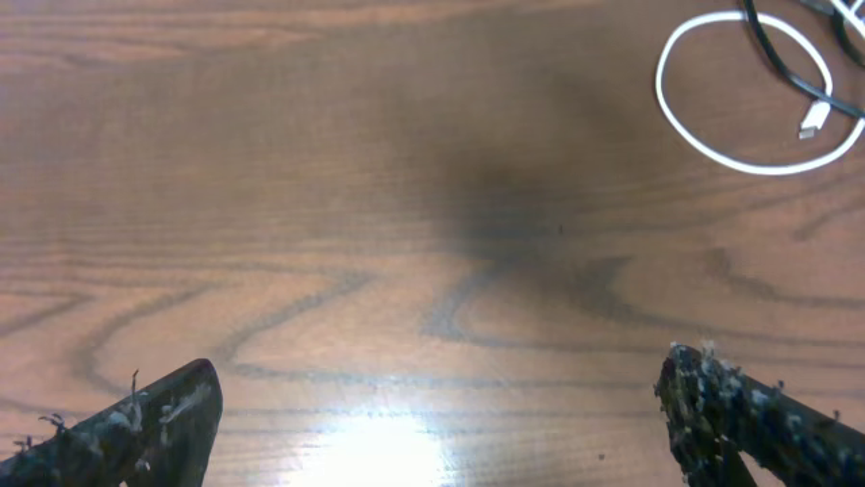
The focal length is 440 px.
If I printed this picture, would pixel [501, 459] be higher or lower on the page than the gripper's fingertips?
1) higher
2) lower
2
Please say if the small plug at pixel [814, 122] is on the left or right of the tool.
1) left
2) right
2
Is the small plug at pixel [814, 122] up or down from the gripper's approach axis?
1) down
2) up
2
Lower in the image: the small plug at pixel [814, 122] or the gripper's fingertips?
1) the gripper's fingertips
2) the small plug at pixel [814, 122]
1
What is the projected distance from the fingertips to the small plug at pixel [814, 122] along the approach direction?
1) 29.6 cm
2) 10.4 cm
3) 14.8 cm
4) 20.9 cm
4
